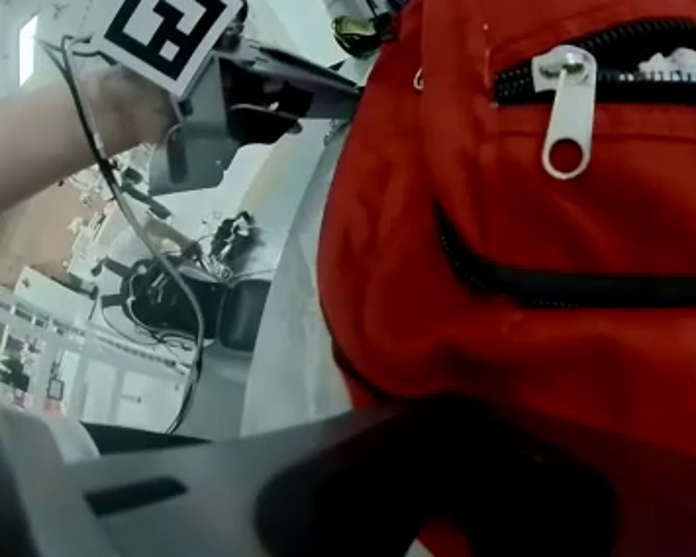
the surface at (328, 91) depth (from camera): 0.22 m
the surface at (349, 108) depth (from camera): 0.23 m
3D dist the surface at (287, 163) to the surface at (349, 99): 2.02 m
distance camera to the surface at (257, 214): 1.91 m
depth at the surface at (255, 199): 2.09 m
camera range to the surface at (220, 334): 1.29 m
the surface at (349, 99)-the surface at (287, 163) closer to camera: The surface at (349, 99)
